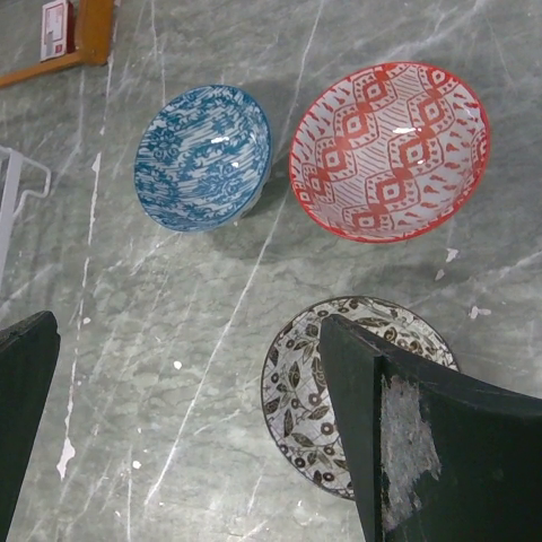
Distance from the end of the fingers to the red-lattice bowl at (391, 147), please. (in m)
0.241 metres
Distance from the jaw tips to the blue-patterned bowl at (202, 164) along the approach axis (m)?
0.236 metres
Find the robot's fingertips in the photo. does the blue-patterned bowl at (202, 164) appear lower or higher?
higher
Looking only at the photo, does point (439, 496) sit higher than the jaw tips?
no
